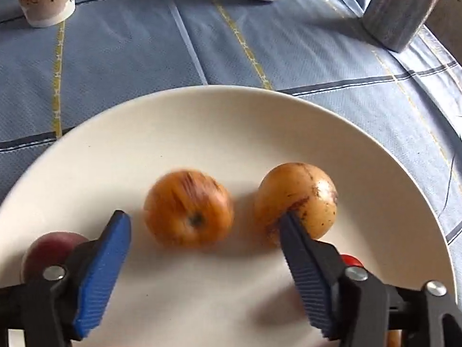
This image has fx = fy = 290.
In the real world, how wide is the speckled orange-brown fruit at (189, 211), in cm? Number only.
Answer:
3.9
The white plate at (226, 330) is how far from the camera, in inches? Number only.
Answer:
4.8
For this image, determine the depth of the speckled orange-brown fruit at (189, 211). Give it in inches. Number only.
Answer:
4.7
